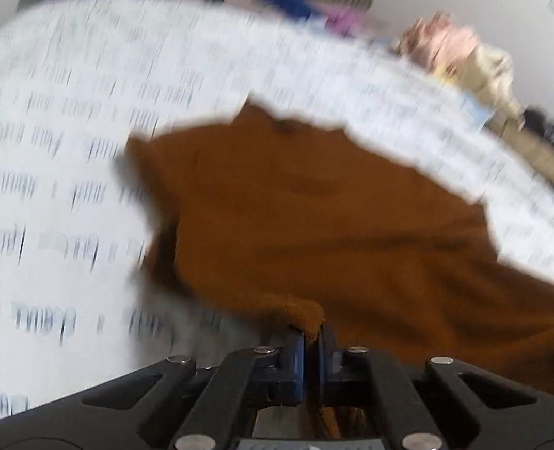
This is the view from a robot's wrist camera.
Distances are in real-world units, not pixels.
Prompt: Judging from the image, how far is the spot at (200, 66) from the spot at (462, 173)? Round it. Reply in plain English.
Response: 0.46 metres or so.

Prompt: Judging from the image, how far is the spot at (135, 44) from the spot at (263, 42)? Round it. Reply in plain English.
Response: 0.30 metres or so.

Prompt: Judging from the image, how far is the spot at (145, 334) from the spot at (472, 208)? Round it. Reply in plain English.
Response: 0.43 metres or so.

Prompt: Depth of the spot at (145, 334) from the viewer? Round it. Reply in plain English.
Response: I'd estimate 0.24 metres.

Prompt: Is the spot at (414, 378) less than 0.1 metres away from where the picture was taken? (Y/N)
Response: Y.

Prompt: I want to know how far the spot at (200, 66) is from the camera. Round it. Reply in plain English.
Response: 0.56 metres.

Prompt: Which is further into the scene, the spot at (263, 42) or the spot at (462, 173)? Reply in plain English.
Response: The spot at (263, 42), it's more distant.

